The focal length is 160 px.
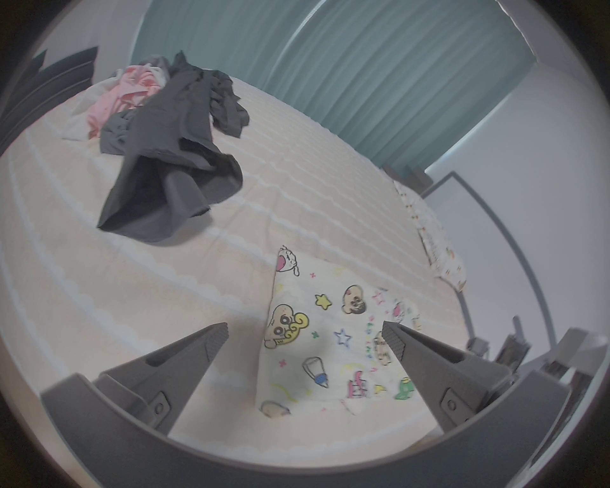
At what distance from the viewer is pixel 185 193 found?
0.159 m

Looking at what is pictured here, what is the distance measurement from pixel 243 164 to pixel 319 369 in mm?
368

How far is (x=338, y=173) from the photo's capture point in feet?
1.874

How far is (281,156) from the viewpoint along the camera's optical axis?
40.8 centimetres

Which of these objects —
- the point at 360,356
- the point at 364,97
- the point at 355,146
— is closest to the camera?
the point at 360,356

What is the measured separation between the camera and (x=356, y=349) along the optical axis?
173mm

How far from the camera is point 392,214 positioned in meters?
0.663

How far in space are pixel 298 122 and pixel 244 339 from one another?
36.17 inches

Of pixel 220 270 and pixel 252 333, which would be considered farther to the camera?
pixel 220 270

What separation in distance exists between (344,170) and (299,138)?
0.220m

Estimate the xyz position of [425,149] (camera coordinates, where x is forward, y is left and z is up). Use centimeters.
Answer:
(123.5, -118.6, 92.4)

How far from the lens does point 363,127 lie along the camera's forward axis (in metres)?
1.204

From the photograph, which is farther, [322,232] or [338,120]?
[338,120]

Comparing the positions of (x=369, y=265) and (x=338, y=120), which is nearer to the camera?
(x=369, y=265)

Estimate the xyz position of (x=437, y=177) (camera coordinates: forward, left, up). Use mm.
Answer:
(1194, -1232, 614)

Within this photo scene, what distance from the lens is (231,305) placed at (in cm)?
16.8

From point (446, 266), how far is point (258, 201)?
2.632ft

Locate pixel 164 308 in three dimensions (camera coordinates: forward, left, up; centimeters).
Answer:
(12.8, 14.0, -6.4)

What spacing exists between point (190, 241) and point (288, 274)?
128 millimetres

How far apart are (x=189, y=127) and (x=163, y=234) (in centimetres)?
18.0

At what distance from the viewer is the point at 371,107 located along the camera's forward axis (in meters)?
1.052

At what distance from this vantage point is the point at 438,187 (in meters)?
1.148

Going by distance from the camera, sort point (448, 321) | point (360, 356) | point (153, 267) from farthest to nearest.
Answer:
point (448, 321)
point (360, 356)
point (153, 267)
